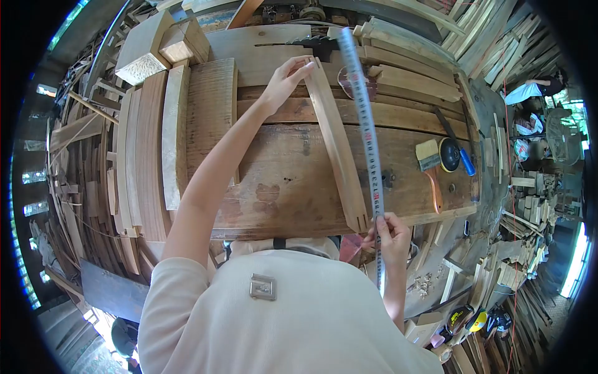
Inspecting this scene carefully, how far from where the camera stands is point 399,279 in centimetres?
28.0

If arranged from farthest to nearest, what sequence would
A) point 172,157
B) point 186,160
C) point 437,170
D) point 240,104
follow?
point 437,170 → point 240,104 → point 186,160 → point 172,157

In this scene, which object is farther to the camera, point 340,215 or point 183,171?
point 340,215

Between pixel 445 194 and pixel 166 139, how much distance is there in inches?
25.84

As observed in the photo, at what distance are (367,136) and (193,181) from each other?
0.274 metres

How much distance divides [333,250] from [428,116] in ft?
1.385

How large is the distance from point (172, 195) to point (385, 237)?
37.4cm

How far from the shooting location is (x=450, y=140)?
396 millimetres

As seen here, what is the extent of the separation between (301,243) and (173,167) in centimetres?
28.4

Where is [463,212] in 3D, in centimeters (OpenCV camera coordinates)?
(50.7, 6.1, 44.4)

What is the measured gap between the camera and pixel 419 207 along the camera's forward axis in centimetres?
41.2

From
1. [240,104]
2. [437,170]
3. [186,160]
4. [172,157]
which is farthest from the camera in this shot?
[437,170]

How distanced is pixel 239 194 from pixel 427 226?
1.557m

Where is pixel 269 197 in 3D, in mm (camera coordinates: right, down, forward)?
(-65, 8, 376)

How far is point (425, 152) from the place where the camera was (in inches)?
15.15

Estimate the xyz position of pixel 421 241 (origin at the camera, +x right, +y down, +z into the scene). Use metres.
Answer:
(0.969, 0.394, 1.307)

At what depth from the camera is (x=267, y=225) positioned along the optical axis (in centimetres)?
38.1

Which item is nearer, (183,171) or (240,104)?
(183,171)

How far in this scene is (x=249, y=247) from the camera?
1.206 ft

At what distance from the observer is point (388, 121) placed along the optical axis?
1.253 feet

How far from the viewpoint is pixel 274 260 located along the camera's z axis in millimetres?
213

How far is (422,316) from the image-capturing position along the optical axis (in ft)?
2.253
